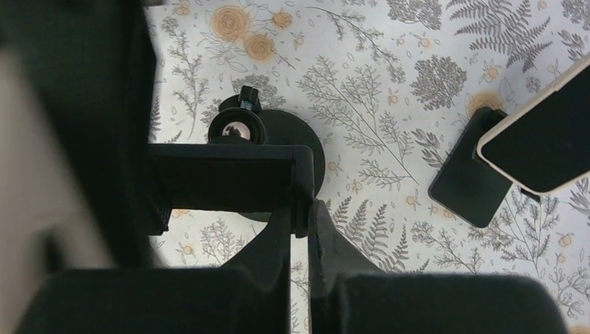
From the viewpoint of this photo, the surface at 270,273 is 7 centimeters away.
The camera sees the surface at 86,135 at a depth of 7 centimeters.
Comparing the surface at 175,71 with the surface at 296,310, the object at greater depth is the surface at 175,71.
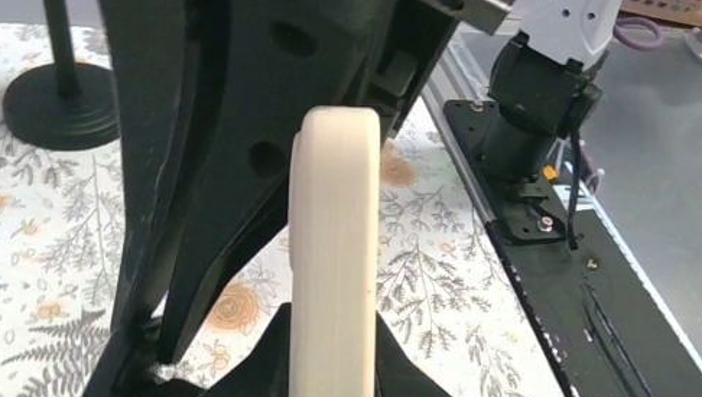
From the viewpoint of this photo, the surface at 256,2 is 10 centimeters away.
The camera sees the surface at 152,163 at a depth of 13 centimeters.
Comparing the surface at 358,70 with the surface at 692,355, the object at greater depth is the surface at 692,355.
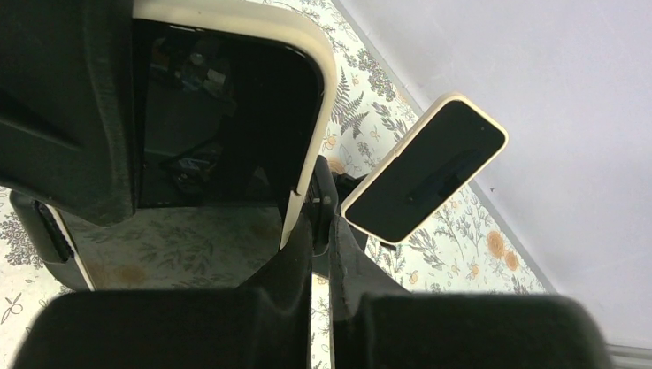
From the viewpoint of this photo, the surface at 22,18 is 6 centimeters away.
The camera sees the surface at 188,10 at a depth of 7 centimeters.
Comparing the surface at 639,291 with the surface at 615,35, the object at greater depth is the surface at 639,291.
